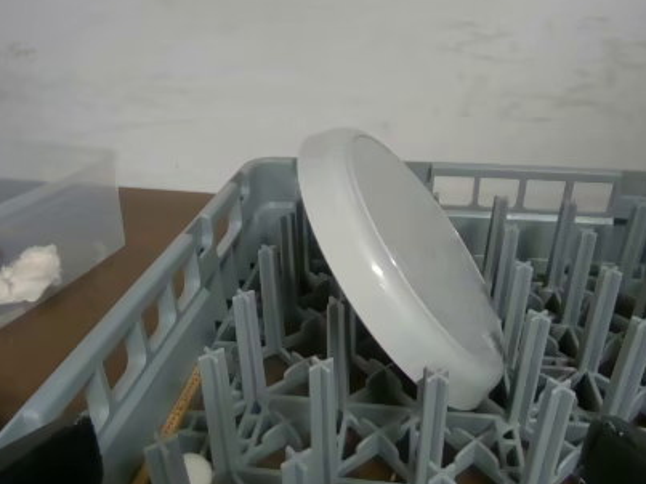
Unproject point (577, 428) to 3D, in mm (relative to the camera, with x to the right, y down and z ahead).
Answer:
(149, 109, 295)

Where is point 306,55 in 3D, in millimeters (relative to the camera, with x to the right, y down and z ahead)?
(-17, -203, 569)

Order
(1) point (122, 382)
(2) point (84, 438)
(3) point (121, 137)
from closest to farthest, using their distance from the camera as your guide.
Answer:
1. (2) point (84, 438)
2. (1) point (122, 382)
3. (3) point (121, 137)

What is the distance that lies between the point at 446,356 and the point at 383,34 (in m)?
0.406

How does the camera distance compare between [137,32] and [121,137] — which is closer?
[137,32]

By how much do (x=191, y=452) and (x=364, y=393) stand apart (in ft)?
0.360

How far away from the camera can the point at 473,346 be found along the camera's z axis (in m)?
0.262

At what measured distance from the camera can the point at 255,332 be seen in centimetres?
30.6

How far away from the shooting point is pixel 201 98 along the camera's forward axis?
0.620 m

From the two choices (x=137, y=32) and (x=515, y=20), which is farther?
(x=137, y=32)

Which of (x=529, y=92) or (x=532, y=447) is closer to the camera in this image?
(x=532, y=447)

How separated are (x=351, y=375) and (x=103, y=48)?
0.499 metres

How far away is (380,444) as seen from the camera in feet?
0.956

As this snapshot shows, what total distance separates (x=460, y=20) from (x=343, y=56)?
0.125 meters

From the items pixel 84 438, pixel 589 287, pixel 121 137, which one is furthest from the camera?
pixel 121 137

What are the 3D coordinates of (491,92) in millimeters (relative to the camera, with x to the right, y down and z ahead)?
(177, -157, 542)

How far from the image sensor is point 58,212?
0.450 m

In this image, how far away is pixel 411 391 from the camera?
333 millimetres

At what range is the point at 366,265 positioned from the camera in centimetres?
23.2

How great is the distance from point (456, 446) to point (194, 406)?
0.527 ft

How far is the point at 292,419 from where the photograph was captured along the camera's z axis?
0.306 meters

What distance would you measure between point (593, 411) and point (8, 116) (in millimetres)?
740

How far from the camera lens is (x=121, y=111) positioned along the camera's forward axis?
651mm
